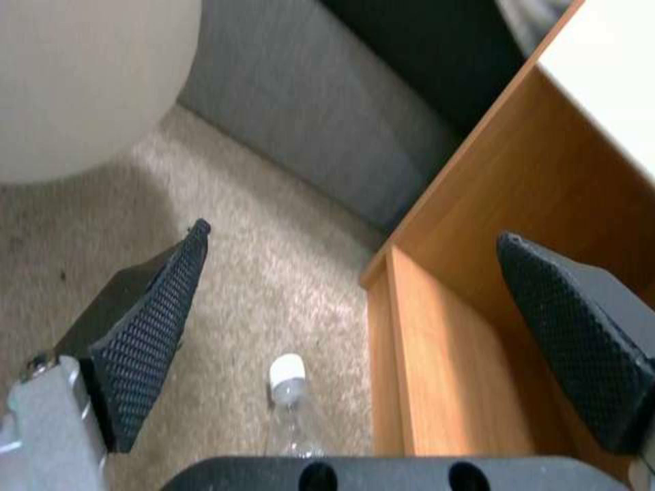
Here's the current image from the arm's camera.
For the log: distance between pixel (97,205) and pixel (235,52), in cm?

20.2 cm

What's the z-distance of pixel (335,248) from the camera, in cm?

47.1 cm

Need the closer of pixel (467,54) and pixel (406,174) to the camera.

pixel (467,54)

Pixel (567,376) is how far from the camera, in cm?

8.7 cm

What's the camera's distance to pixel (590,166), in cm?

34.7 cm

